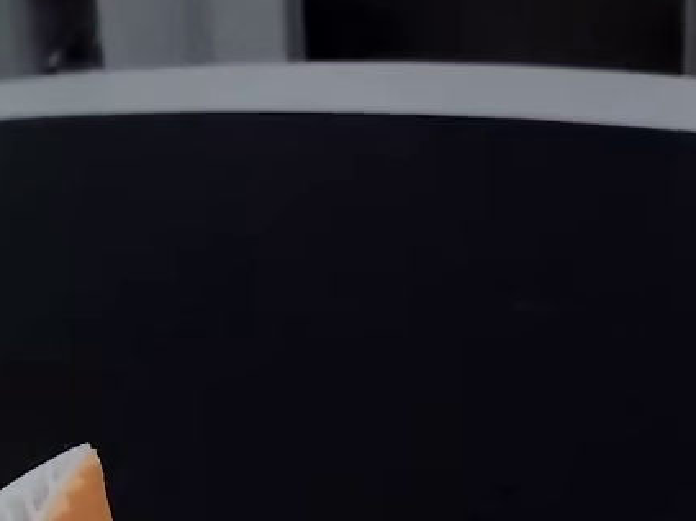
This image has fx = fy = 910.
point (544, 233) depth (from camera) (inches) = 25
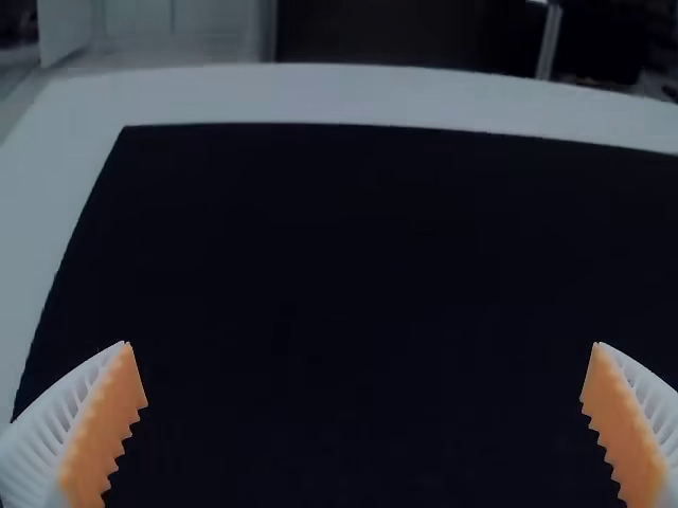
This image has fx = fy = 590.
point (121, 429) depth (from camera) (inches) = 4
